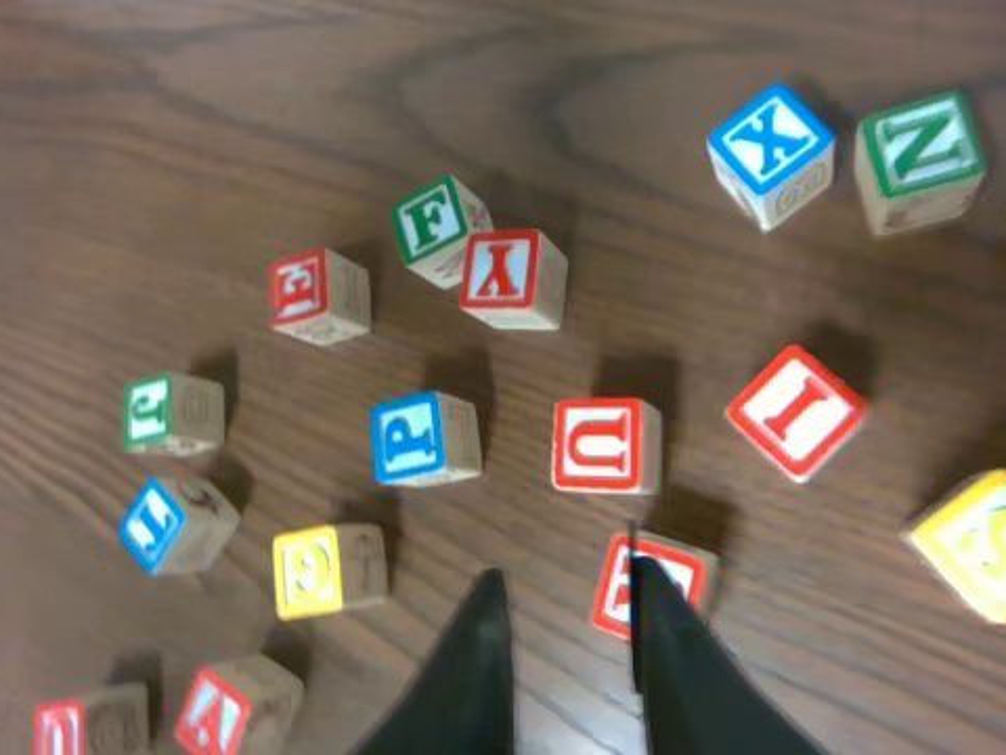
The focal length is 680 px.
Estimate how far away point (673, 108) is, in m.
0.270
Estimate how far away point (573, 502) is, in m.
0.254
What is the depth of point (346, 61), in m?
0.342
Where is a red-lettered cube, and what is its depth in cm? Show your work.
Location: (795, 412)
Edge pixels: (758, 375), (838, 449)
Size in the image = sqrt((838 - 758)^2 + (449 - 375)^2) = 109 px
Physical size: about 3.1 cm
Depth = focal length * physical size / size in the image = 680 * 3.1 / 109 = 19.3 cm
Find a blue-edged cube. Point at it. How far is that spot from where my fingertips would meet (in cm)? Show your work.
Where the fingertips would meet: pixel (551, 624), depth: about 9.5 cm
Blue-edged cube: pixel (772, 145), depth: about 22.2 cm
Forward = object depth - fingertip depth = 22.2 - 9.5 = 12.7 cm
Right of the fingertips: about 7.2 cm
Down from the fingertips: about -11.0 cm
Straight-line distance = sqrt(forward^2 + right^2 + down^2) = sqrt(12.7^2 + 7.2^2 + (-11.0)^2) = 18.3 cm
